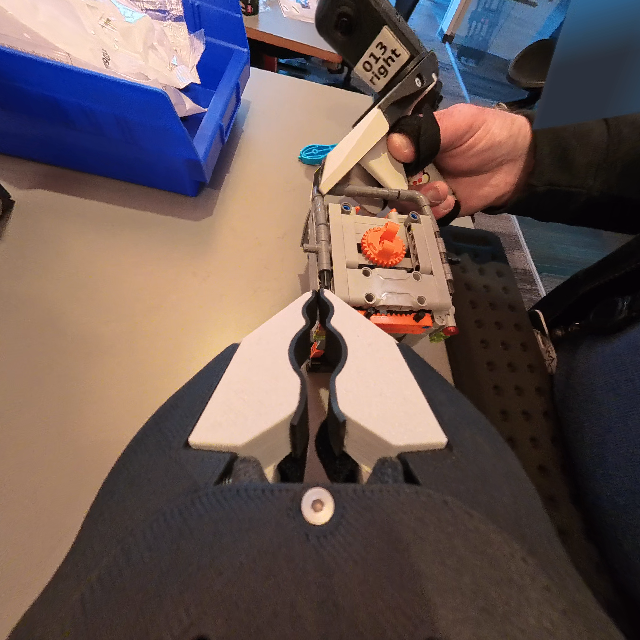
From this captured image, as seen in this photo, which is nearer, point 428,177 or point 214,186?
point 428,177

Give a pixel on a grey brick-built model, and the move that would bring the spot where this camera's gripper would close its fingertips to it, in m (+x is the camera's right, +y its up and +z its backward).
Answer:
(384, 273), offset (0.037, 0.011, -0.005)

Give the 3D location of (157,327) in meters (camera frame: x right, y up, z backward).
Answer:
(-0.134, -0.006, -0.221)

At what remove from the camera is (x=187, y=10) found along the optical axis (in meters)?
0.289

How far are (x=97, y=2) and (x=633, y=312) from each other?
1.534 feet

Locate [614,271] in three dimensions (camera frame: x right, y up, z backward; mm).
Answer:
(247, 41, -225)

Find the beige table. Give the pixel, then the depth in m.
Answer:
[121, 294], 0.226 m

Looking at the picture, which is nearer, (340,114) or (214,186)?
(214,186)

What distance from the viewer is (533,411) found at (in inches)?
9.45

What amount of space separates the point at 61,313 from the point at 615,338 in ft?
1.451

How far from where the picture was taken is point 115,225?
0.818ft

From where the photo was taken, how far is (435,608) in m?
0.038

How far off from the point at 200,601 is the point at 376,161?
0.723 feet

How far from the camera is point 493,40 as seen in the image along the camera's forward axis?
305.5 cm

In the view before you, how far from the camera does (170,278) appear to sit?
0.788 ft

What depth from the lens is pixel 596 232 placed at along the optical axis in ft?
7.185

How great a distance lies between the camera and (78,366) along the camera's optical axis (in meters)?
0.198

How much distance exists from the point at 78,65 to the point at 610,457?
1.588 feet
